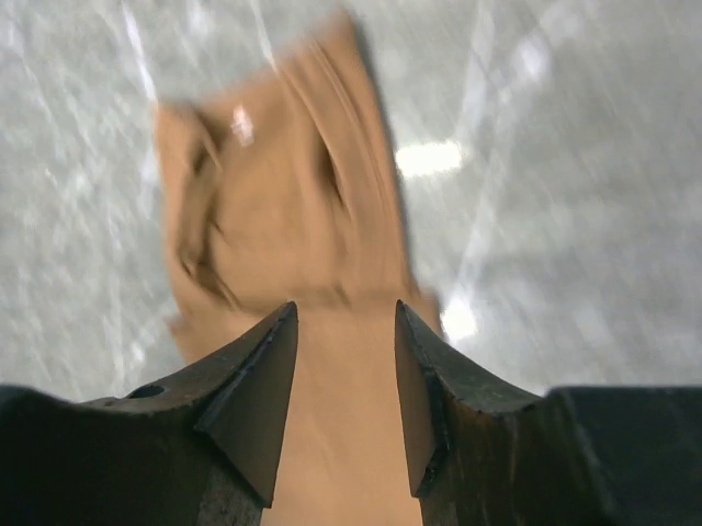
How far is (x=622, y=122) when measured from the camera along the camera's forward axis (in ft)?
0.674

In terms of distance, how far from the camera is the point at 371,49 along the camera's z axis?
0.248 metres

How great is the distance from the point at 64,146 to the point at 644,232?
439 mm

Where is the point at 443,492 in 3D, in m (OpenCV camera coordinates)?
(0.014, 0.037, 0.069)

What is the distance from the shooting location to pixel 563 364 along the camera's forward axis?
0.239m

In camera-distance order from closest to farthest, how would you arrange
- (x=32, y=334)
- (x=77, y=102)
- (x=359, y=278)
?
1. (x=359, y=278)
2. (x=77, y=102)
3. (x=32, y=334)

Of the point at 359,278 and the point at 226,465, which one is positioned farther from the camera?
the point at 359,278

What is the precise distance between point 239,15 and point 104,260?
0.241 metres

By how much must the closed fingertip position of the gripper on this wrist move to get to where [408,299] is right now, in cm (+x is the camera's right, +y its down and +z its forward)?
(3.5, 0.5, 11.3)

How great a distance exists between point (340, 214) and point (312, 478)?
0.665ft

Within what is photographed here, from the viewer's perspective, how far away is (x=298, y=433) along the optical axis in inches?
12.57

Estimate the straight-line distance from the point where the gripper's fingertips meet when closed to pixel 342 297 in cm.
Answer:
13.1

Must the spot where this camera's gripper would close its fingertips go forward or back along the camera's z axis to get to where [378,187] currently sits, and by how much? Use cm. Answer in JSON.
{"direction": "forward", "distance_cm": 10.6}

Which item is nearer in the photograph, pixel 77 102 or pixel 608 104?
pixel 608 104

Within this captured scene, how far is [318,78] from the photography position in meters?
0.239

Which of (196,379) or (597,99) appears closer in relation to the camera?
(196,379)

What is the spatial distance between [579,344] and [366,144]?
0.163 meters

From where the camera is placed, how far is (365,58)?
9.84 inches

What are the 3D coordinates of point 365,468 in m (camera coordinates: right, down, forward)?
(0.004, 0.147, 0.304)

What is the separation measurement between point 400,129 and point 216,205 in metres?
0.140

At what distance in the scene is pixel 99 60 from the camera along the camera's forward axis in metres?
0.335

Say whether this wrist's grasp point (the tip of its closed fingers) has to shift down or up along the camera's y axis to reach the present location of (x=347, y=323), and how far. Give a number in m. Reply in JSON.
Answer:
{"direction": "down", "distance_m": 0.023}

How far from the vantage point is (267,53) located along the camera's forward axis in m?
0.274

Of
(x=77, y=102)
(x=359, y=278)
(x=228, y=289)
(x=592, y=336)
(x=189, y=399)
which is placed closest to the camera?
(x=189, y=399)

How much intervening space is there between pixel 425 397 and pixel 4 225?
1.698 feet

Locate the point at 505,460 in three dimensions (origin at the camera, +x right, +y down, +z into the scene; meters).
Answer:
(0.015, 0.021, 0.045)

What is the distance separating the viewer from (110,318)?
15.49 inches
